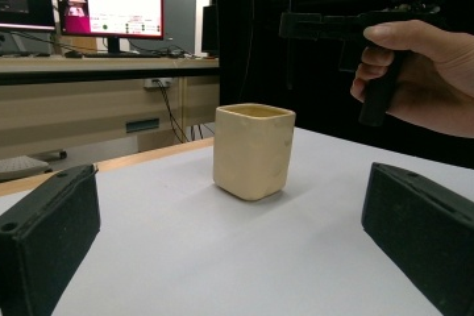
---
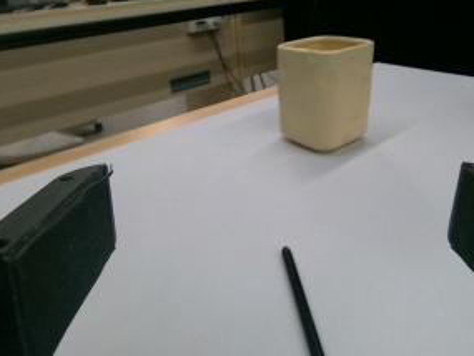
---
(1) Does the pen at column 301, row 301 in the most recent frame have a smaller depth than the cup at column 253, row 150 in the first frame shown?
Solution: Yes.
